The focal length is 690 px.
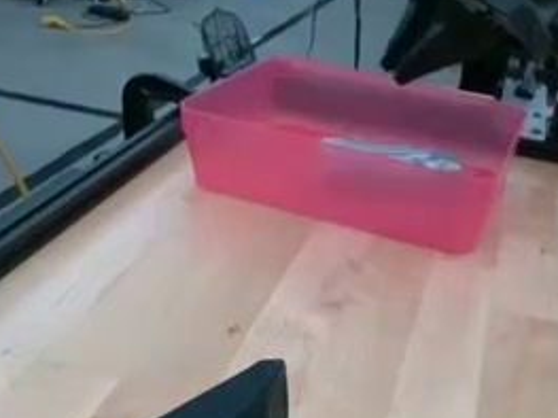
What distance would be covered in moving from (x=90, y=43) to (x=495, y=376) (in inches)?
149.37

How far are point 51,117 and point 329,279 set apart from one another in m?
2.74

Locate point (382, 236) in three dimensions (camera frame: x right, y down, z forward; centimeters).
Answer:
(8.1, 2.1, 52.7)

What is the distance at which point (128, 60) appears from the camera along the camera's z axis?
3.71 meters

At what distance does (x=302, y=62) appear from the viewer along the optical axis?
69.9 centimetres

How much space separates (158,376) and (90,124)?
2.71 meters

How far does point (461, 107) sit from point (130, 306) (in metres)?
0.35

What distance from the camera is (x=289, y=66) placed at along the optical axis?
2.290 ft

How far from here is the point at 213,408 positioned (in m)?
0.09

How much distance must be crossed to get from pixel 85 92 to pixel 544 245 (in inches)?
117.84

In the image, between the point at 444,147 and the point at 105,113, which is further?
the point at 105,113

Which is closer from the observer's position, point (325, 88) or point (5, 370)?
point (5, 370)

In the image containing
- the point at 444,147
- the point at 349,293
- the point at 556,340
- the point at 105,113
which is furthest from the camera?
the point at 105,113

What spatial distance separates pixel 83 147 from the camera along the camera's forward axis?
277.5 cm

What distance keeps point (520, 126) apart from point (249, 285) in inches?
11.27

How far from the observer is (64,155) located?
271.1 cm

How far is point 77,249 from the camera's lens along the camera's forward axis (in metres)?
0.50

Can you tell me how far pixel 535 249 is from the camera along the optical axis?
0.52 m

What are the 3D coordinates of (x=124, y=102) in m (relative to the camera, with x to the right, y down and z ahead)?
(-0.143, -0.101, 0.720)

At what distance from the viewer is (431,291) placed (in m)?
0.47

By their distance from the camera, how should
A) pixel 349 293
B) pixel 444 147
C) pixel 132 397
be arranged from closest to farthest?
1. pixel 132 397
2. pixel 349 293
3. pixel 444 147

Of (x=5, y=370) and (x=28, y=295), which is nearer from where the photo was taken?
(x=5, y=370)

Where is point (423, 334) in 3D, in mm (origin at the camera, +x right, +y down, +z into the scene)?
(91, 79, 422)
